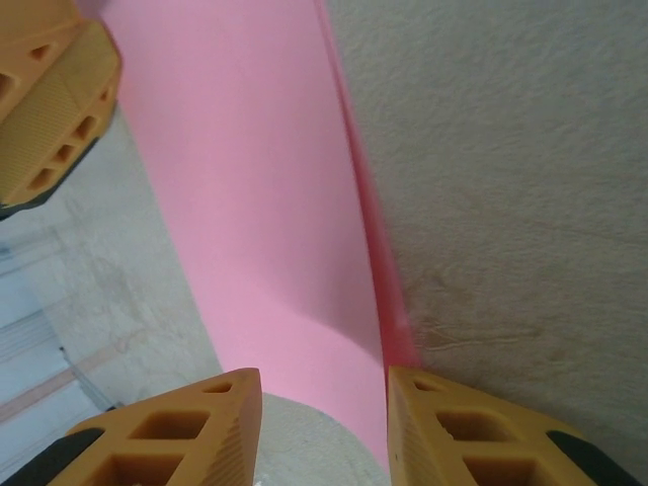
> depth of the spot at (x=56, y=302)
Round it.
Its depth is about 45 centimetres.
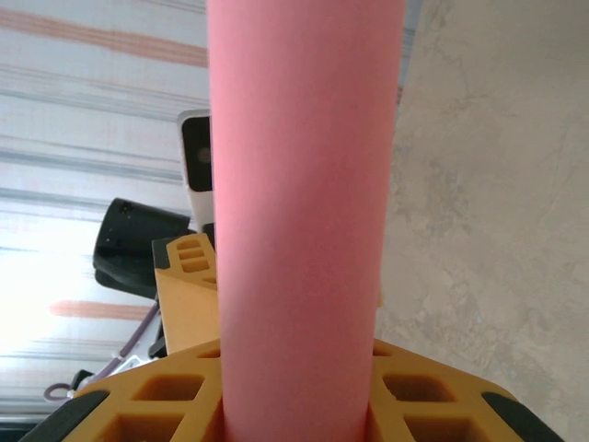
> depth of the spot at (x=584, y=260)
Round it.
Its depth is about 29 centimetres.
